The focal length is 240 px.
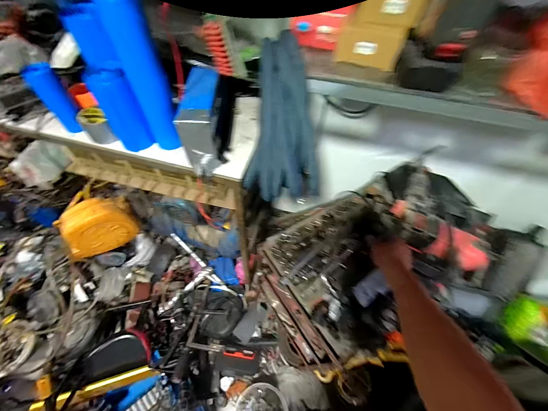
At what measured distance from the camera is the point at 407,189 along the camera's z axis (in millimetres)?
823

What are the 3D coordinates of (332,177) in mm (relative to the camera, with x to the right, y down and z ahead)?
(278, -134, 1123)

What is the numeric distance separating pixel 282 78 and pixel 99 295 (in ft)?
4.365

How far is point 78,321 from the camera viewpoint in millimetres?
1084

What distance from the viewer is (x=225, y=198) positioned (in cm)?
73.6

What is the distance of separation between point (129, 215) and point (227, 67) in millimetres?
831

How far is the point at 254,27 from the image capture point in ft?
2.433

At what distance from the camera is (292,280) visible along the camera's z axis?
66.8 cm

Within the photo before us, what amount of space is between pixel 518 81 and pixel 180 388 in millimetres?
1231

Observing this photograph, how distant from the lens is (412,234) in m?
0.680

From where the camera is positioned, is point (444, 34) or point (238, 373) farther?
point (238, 373)

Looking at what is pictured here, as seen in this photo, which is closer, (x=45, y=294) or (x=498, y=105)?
(x=498, y=105)

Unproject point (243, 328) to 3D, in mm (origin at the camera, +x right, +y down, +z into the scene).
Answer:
(-143, 575, 1111)

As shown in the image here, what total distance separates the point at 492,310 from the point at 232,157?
1.285 m

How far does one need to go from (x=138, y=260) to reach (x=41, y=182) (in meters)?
0.620

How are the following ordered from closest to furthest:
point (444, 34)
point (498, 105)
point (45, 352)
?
point (444, 34)
point (498, 105)
point (45, 352)

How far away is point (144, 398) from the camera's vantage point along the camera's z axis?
0.901m

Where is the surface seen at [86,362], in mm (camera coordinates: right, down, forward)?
(-660, 554, 838)

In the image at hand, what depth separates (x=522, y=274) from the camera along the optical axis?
96.5cm

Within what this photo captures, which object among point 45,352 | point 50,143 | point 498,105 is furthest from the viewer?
point 45,352

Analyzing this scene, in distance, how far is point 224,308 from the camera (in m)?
1.084

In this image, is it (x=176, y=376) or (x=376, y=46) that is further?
(x=176, y=376)

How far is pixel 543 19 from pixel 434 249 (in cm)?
52.8
